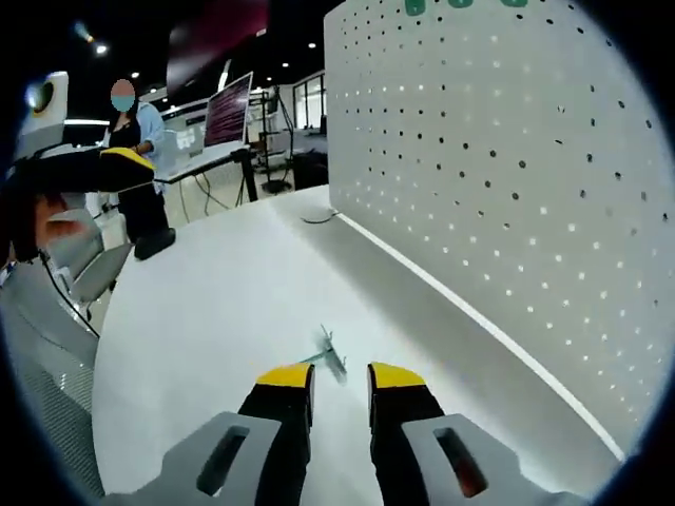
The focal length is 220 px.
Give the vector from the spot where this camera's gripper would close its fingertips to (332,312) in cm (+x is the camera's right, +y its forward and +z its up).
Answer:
(-1.9, 8.2, 0.6)

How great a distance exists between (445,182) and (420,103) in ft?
0.266

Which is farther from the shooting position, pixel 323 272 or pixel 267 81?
pixel 267 81

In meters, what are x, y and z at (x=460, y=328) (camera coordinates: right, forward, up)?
(0.113, 0.184, -0.064)

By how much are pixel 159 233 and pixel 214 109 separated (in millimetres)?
586

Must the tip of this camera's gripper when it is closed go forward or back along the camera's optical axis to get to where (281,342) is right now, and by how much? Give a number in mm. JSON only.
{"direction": "forward", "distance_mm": 54}

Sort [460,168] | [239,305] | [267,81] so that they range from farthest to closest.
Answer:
[267,81] > [239,305] > [460,168]

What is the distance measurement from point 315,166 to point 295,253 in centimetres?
225.2

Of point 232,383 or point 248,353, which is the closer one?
point 232,383

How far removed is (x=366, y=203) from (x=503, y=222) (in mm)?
190

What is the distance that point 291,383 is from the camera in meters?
0.079

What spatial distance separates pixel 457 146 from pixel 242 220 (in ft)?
1.221

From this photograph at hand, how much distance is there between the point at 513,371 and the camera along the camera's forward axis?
135 mm

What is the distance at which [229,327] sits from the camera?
0.192m

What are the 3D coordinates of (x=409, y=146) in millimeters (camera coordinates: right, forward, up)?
(69, 196, 116)

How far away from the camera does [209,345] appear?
17.3 cm

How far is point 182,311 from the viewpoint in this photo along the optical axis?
0.669ft

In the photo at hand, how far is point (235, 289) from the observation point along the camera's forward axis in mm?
237

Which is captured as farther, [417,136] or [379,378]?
[417,136]

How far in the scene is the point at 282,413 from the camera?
0.203ft

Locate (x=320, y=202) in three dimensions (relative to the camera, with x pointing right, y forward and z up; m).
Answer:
(-0.042, 0.436, 0.117)

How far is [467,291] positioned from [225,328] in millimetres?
241

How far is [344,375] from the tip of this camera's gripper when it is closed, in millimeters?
44

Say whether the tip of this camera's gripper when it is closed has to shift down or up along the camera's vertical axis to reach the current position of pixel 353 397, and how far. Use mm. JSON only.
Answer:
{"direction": "down", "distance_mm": 44}

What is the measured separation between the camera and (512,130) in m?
0.103

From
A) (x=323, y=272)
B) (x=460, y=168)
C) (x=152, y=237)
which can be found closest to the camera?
(x=460, y=168)

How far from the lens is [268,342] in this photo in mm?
181
